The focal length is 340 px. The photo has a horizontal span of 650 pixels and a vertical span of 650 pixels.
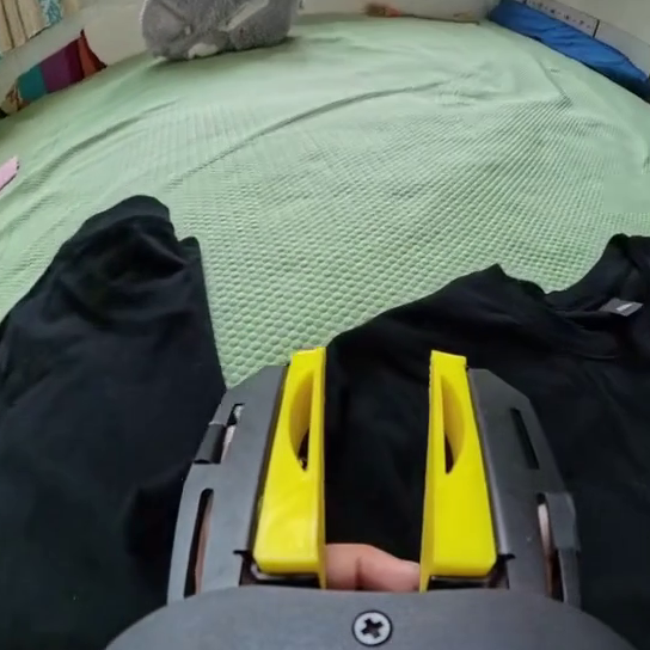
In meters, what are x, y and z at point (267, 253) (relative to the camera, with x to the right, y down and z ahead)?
(-0.050, -0.060, 0.285)

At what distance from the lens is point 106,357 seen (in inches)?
8.43

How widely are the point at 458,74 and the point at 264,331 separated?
0.691m

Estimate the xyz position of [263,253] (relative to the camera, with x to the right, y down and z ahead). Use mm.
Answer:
(-53, -61, 285)

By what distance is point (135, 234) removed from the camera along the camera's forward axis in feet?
0.787

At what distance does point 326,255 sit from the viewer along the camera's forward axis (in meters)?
0.281

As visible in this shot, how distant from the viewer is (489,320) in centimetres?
22.5

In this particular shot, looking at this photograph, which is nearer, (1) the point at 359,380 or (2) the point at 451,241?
(1) the point at 359,380

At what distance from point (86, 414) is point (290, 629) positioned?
0.710 feet

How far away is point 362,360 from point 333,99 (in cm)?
43.8

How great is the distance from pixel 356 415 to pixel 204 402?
9.5 centimetres

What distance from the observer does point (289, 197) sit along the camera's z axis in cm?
32.9

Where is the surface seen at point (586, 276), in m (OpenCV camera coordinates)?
(0.245, -0.055, 0.258)

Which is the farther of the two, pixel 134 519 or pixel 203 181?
pixel 203 181

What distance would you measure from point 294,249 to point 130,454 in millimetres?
199

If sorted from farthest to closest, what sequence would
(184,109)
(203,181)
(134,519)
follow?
1. (184,109)
2. (203,181)
3. (134,519)

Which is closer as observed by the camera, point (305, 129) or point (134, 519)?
point (134, 519)

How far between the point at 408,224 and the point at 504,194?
0.132 metres

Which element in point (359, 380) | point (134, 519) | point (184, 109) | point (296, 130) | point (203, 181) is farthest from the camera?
point (184, 109)

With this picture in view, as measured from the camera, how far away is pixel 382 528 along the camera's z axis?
0.169m

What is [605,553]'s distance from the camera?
14.1 cm

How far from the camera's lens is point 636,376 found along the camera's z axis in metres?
0.203

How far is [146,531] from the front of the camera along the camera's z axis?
0.504 feet
